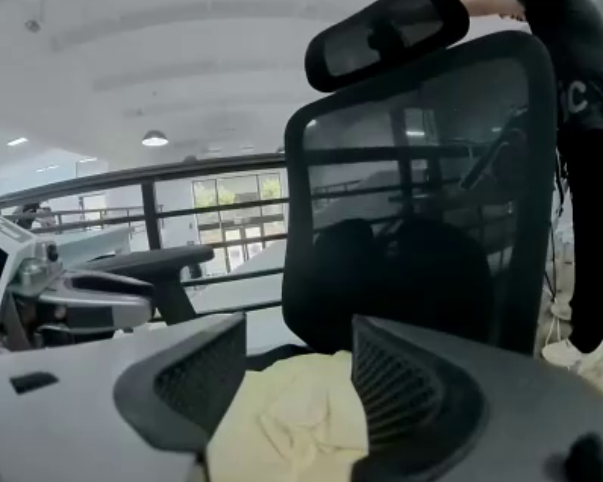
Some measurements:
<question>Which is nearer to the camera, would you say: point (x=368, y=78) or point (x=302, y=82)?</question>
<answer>point (x=368, y=78)</answer>
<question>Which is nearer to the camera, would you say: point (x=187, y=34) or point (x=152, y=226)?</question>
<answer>point (x=152, y=226)</answer>
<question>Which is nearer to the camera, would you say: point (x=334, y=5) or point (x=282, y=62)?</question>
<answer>point (x=334, y=5)</answer>
